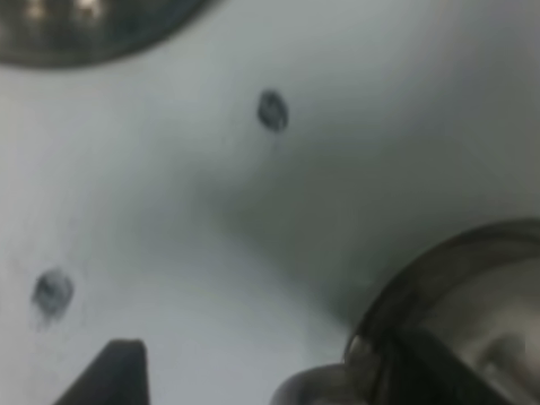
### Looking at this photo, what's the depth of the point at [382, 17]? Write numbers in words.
seventeen centimetres

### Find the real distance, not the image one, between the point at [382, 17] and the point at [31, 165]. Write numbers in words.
nine centimetres

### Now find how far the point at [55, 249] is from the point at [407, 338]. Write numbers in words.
nine centimetres

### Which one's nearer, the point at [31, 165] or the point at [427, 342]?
the point at [427, 342]

